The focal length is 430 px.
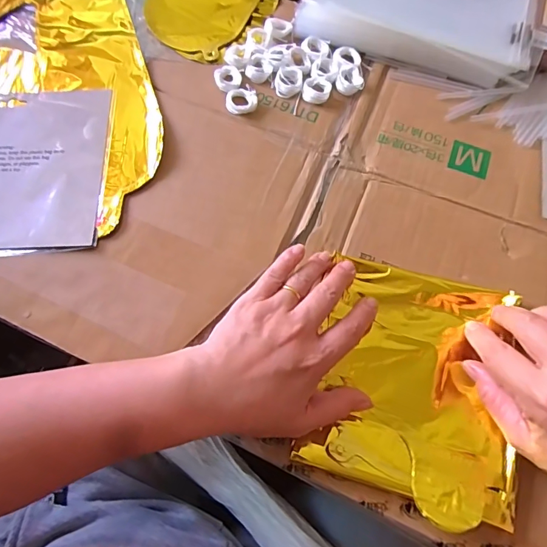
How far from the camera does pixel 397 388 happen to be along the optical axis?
33.3 centimetres

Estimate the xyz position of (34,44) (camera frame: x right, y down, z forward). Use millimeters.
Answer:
(-263, -252, 429)

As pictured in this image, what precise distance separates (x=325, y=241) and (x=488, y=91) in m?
0.23

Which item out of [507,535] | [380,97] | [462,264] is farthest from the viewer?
[380,97]

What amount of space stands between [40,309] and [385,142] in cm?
33.5

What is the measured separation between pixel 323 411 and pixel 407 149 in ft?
0.80

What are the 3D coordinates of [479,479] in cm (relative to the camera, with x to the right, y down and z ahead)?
(13.1, 13.1, 30.6)

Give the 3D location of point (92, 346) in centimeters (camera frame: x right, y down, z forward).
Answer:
(-14.2, 5.7, 32.9)

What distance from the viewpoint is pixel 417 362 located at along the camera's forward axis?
33.8 cm

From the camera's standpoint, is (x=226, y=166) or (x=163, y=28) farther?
(x=163, y=28)

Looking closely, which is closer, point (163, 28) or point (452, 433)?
point (452, 433)

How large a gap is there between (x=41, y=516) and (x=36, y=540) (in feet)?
0.06

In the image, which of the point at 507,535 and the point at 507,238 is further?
the point at 507,238

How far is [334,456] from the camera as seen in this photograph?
1.003 ft

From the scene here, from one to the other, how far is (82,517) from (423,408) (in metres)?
0.30

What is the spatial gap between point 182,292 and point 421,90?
30.4 centimetres

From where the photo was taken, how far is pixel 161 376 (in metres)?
0.27

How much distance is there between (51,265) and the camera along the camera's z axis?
1.121ft

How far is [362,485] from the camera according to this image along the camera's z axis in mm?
318

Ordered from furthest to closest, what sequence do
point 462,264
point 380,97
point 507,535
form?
point 380,97 → point 462,264 → point 507,535

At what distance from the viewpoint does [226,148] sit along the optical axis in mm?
390

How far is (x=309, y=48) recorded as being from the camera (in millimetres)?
431

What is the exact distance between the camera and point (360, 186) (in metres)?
0.38
